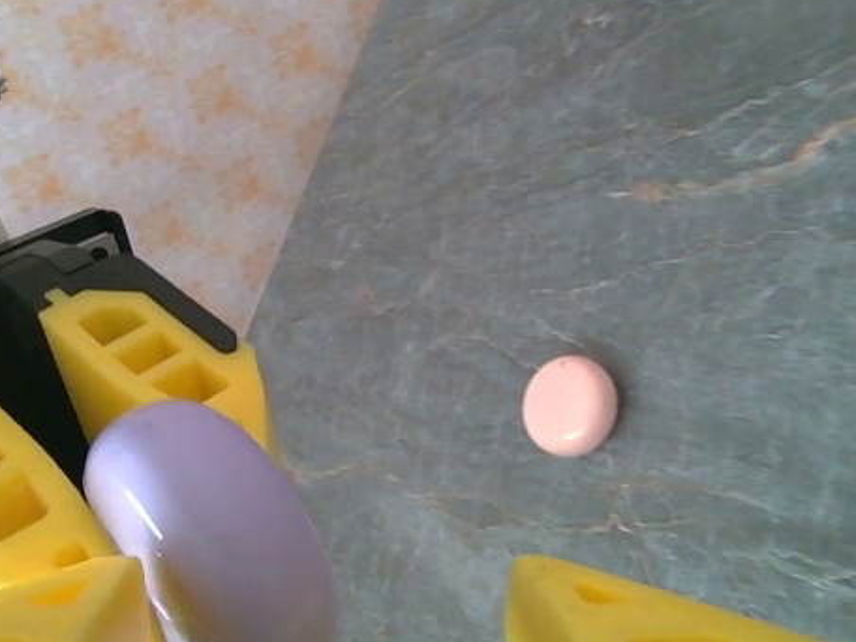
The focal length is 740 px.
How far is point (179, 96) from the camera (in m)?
0.709
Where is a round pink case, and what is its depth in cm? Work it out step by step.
Location: (571, 404)
Opposite edges: (571, 355), (571, 457)
Apparent size = 457 - 355 = 102 px
Physical size ≈ 4.9 cm
Depth = focal length · physical size / apparent size = 740 · 4.9 / 102 = 35.5 cm
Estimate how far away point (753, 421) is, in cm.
29.4
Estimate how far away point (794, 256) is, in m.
0.298
